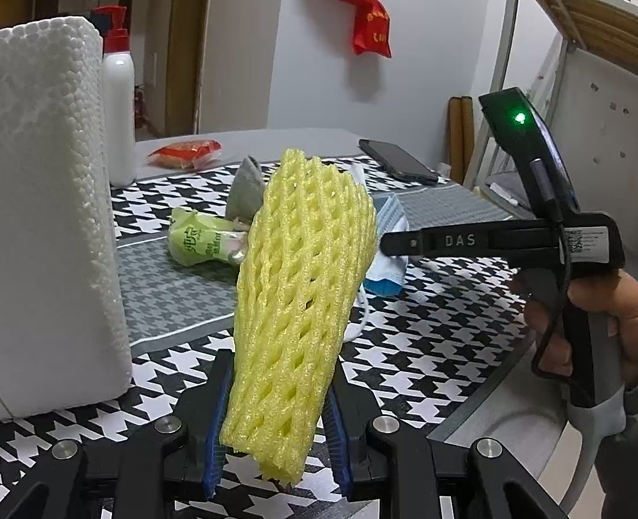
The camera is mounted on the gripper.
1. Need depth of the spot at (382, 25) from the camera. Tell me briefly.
Depth: 1.31m.
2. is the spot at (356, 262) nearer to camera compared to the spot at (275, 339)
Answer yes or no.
No.
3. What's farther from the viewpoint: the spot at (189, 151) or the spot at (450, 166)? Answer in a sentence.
The spot at (450, 166) lies farther out.
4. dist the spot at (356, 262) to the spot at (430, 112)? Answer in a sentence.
It comes to 2.20m.
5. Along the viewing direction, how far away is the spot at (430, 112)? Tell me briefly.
Somewhere near 1.98m.
